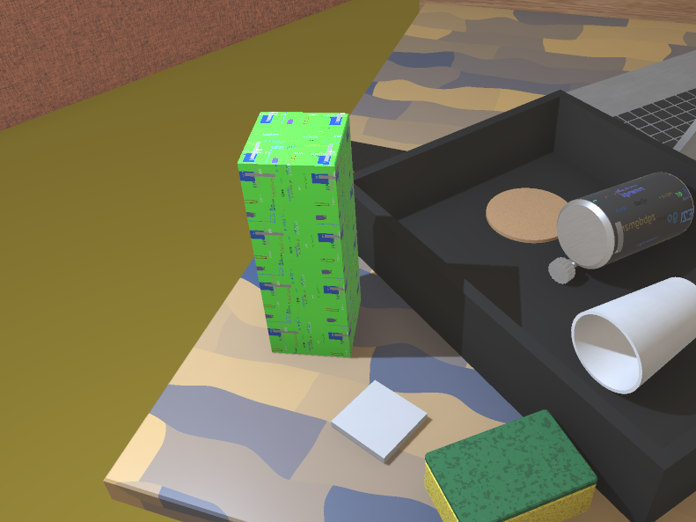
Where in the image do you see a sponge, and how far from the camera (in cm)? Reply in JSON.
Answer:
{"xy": [510, 475], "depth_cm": 51.1}

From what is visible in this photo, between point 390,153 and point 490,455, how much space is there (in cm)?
45.2

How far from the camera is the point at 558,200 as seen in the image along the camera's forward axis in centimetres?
80.0

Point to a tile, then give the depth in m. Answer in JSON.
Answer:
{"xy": [379, 421], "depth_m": 0.593}

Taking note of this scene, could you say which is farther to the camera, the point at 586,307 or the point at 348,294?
the point at 586,307

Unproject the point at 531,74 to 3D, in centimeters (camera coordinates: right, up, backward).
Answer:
(25.5, 26.0, -103.3)

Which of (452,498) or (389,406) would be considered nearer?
(452,498)

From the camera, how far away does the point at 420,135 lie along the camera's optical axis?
929mm

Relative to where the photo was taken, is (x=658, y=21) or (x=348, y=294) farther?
(x=658, y=21)

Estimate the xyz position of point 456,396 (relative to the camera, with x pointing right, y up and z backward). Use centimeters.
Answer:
(9.0, -11.3, -61.6)

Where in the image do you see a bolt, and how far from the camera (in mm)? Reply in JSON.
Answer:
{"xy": [562, 269], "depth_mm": 695}

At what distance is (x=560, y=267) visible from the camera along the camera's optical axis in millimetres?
695

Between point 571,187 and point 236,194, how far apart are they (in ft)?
5.530

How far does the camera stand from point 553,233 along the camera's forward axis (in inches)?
29.83

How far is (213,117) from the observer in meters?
2.777

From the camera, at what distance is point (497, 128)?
80.5 cm

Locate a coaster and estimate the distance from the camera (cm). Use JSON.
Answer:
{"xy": [525, 215], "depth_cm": 78.3}

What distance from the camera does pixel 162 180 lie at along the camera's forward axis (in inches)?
97.59

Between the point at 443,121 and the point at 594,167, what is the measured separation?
0.209m

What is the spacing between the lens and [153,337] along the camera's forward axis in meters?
1.925

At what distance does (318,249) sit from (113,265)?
1.711 m
